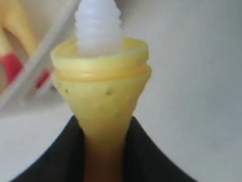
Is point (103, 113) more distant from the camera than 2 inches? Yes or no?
Yes
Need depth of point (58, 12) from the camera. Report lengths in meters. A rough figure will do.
0.30 meters
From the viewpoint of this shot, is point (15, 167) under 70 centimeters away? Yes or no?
Yes
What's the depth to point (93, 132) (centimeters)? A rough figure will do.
9 centimeters
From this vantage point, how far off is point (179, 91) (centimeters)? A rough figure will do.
28 centimeters
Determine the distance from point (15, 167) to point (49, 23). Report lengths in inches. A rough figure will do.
7 inches
